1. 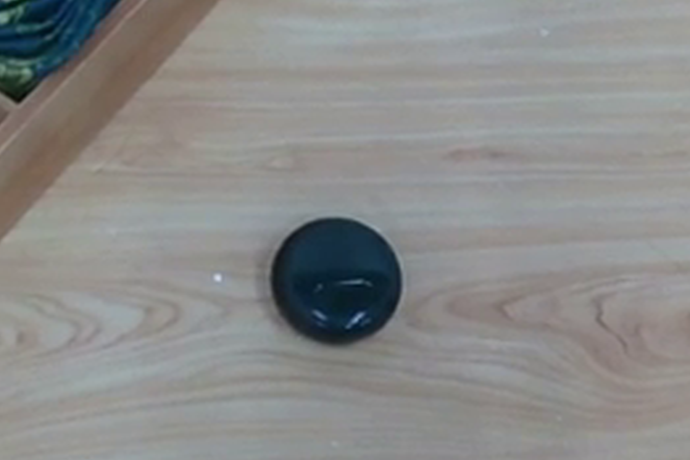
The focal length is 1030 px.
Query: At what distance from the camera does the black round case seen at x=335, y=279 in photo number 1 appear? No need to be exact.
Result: 0.38 m.
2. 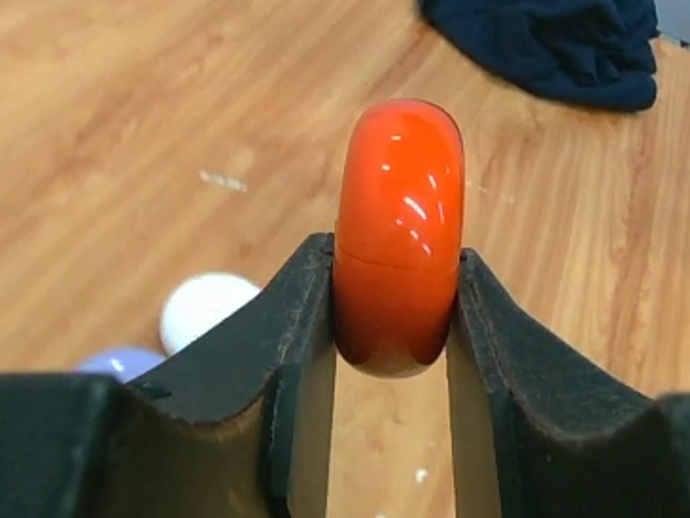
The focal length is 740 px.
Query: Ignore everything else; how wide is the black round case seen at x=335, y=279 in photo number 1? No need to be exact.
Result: 0.05 m.
